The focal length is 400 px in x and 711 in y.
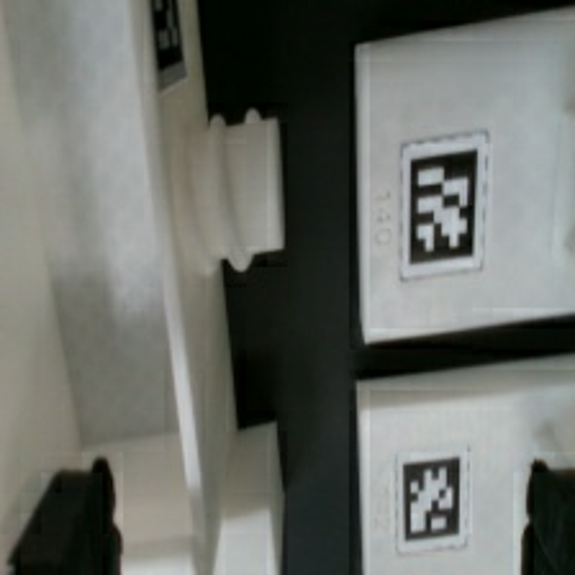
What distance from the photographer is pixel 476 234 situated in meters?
0.13

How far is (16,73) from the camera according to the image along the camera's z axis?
0.431ft

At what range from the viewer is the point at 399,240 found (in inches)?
5.05

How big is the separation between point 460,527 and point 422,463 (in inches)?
0.86

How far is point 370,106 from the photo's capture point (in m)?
0.12

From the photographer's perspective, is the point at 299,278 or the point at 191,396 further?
the point at 299,278

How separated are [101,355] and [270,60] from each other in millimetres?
87

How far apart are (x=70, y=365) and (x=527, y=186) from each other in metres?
0.16

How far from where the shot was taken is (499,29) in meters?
0.12

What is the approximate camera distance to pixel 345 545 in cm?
16.9

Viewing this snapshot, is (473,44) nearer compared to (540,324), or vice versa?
(473,44)

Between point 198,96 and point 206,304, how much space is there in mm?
36

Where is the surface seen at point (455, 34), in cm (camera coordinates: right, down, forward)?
(4.8, -4.1, 11.9)

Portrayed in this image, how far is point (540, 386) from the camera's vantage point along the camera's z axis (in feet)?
0.45

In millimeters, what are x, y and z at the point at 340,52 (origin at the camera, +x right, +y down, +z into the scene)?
(15, -41, 129)

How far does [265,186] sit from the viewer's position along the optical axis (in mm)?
100

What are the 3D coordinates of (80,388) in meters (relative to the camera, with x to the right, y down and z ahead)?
(-0.080, 0.023, 0.154)

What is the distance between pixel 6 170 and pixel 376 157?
0.12 metres

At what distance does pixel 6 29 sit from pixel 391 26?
12.2 centimetres

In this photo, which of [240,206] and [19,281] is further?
[19,281]

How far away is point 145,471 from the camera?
0.504 feet
